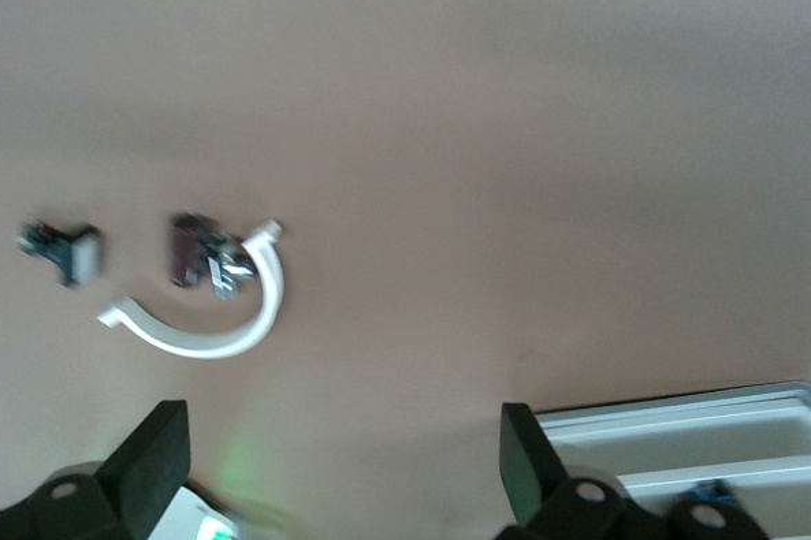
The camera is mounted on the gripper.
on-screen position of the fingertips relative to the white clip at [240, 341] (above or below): below
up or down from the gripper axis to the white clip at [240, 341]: down
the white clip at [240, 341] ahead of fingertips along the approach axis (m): 0.338
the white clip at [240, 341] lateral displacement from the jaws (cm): left 12.2
